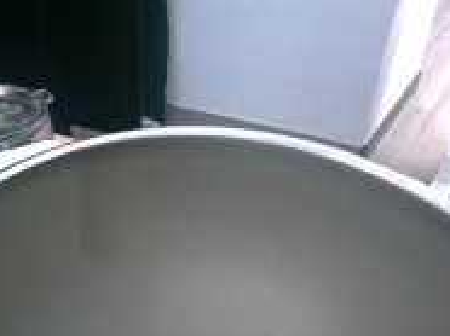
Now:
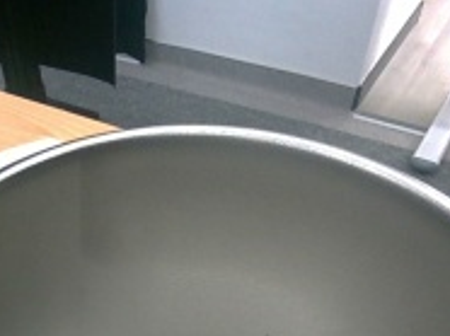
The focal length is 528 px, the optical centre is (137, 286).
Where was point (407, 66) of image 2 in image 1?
[408, 129]
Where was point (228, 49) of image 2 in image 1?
[242, 113]
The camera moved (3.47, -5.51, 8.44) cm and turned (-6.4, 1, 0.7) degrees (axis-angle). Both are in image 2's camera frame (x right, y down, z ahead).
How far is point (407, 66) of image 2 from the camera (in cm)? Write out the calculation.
In image 1: (408, 129)
Lens distortion: small
Without the rotation = (408, 129) rotated by (6.4, -1, -0.7) degrees = (405, 61)
Disparity in y = 61 - 66 = -5 px, too small to triangulate
Estimated depth ≈ 179.8 cm
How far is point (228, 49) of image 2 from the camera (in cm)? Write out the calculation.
In image 1: (242, 113)
Lens distortion: small
Without the rotation = (242, 113) rotated by (6.4, -1, -0.7) degrees = (234, 44)
Disparity in x = 234 - 228 = 6 px, too small to triangulate
Estimated depth ≈ 175.3 cm
